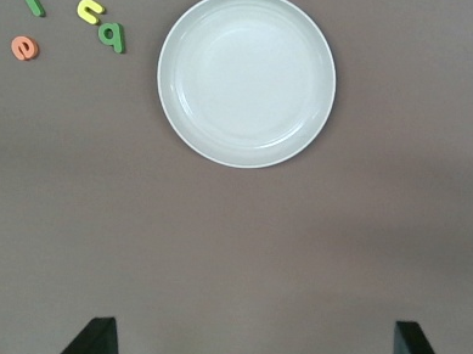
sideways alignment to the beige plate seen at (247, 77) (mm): left 36
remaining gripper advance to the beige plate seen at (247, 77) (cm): 39.8
